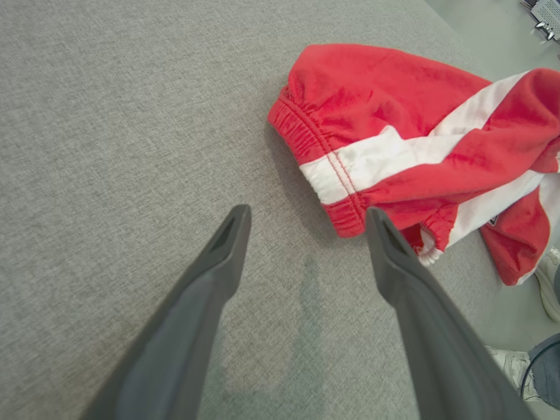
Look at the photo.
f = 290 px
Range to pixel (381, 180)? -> About 12.4 cm
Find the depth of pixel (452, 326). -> About 6.1 cm
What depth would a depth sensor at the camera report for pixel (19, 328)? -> About 10.2 cm
